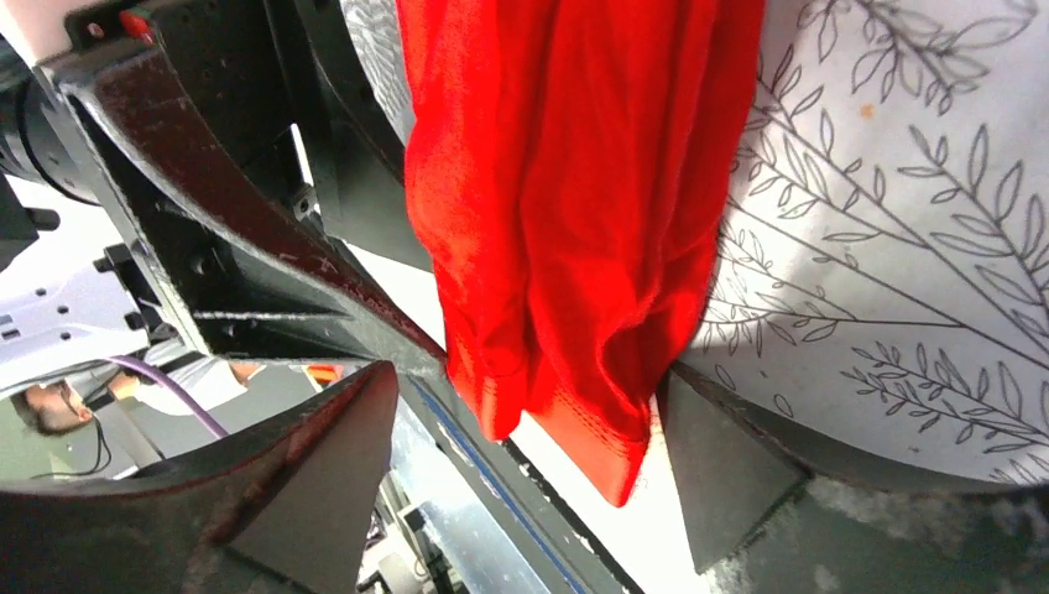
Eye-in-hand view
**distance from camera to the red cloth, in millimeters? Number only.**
98

